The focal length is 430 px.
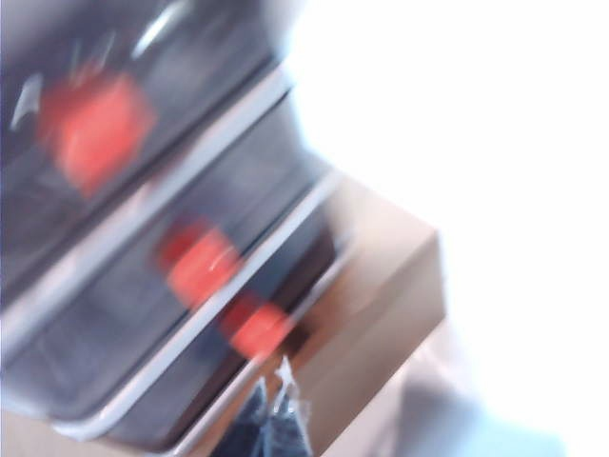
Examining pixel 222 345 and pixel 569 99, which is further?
pixel 569 99

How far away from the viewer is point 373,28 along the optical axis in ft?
1.682

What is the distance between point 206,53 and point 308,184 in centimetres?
6.4

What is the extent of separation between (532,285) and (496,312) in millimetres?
30

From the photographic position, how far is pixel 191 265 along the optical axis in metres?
0.143

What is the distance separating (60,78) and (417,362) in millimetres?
242

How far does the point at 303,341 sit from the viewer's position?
201mm

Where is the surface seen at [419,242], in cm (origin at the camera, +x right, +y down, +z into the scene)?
(5.2, 0.6, 21.2)

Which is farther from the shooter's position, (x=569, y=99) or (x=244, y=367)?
(x=569, y=99)

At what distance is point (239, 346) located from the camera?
181 mm

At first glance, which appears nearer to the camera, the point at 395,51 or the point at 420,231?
the point at 420,231

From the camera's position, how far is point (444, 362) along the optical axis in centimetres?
26.5

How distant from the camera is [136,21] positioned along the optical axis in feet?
0.328

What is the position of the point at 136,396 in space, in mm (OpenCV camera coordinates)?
(-64, 61, 158)

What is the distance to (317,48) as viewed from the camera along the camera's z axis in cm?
52.3

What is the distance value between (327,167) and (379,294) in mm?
66

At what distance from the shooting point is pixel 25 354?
0.128m

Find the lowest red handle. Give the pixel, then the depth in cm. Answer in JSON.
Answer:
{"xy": [258, 328], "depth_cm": 17.7}
